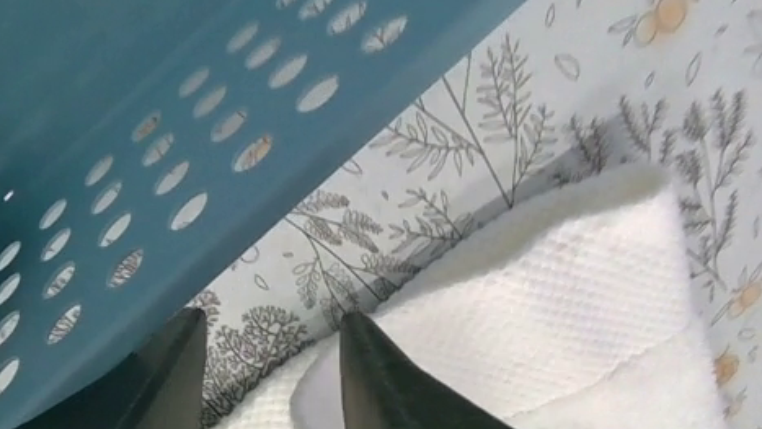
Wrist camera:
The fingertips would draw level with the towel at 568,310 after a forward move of 5 cm.
